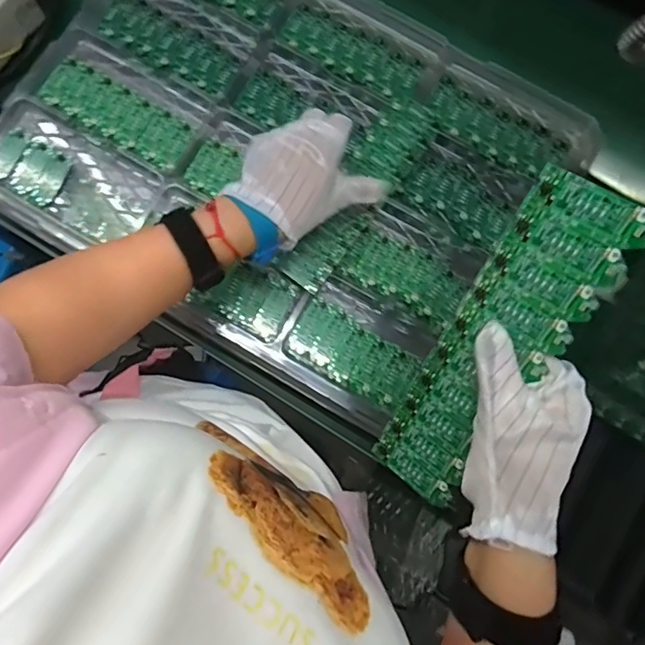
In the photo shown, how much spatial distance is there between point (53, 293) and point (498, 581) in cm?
32.5

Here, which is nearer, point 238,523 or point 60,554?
point 60,554

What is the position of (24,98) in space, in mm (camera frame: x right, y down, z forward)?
(-306, -229, 486)

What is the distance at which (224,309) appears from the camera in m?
0.507

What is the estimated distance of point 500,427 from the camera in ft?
0.959

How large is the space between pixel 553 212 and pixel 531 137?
12.92 inches

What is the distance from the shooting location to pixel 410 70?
0.540 meters

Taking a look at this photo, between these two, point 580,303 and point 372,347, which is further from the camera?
point 372,347

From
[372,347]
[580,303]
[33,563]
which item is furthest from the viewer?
[372,347]

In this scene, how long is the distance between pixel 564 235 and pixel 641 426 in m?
0.384

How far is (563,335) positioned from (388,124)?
1.038 ft

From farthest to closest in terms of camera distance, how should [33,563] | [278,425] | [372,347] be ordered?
1. [372,347]
2. [278,425]
3. [33,563]

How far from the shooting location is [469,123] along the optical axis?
21.35 inches

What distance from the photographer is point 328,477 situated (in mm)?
466

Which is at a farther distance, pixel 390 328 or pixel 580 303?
pixel 390 328

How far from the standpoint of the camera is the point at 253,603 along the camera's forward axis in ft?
0.696

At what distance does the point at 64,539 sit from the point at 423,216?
0.447m

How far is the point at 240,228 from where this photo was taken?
0.371m

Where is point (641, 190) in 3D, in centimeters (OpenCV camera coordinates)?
(40.0, -16.7, 64.6)

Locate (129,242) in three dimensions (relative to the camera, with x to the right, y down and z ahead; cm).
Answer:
(-13.7, -5.7, 35.2)

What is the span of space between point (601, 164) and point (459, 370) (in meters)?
0.512

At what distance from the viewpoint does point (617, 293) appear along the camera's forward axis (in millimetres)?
588

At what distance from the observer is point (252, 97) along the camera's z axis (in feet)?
1.713
